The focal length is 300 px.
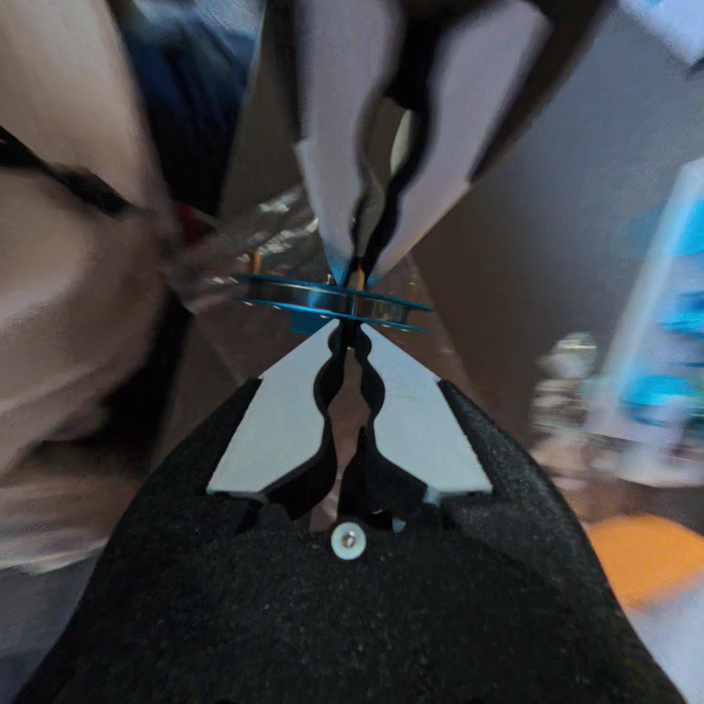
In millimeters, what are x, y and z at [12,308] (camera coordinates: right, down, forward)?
(-181, -23, 158)

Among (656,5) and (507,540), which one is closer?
(507,540)

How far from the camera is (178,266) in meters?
0.21

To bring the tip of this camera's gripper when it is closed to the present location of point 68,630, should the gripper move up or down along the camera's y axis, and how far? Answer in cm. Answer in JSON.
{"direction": "down", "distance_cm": 5.7}

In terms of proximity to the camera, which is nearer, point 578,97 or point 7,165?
point 7,165

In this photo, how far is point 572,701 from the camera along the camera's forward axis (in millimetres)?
36

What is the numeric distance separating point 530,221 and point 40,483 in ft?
1.72

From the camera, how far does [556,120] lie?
27.0 centimetres

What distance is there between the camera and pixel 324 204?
0.11 m

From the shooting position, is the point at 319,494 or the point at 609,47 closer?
the point at 319,494

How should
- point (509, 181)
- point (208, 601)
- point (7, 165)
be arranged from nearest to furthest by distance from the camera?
point (208, 601) < point (7, 165) < point (509, 181)

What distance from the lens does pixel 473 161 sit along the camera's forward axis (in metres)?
0.10

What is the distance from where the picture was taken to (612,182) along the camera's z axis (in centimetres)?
29.8

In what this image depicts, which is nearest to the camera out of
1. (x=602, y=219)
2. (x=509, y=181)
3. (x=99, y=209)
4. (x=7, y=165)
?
(x=7, y=165)

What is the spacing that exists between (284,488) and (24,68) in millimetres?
249

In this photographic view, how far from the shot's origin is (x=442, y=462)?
6.9cm

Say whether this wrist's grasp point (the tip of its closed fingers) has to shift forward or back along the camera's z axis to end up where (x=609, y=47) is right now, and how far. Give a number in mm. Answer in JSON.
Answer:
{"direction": "forward", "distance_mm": 118}

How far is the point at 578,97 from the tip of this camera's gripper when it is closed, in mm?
326

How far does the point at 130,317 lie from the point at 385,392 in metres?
0.29

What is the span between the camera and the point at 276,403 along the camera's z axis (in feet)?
0.28

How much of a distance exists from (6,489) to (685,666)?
2.694 ft

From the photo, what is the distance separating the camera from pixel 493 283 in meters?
0.28

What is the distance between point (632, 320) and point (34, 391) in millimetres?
549

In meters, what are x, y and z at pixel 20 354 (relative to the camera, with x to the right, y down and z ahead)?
(-0.195, 0.001, 0.174)

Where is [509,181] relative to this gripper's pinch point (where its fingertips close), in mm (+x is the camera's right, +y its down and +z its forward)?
(144, -141, 117)

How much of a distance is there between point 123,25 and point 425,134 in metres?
0.43

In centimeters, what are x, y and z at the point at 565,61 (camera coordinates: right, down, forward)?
(6.1, -8.3, 8.4)
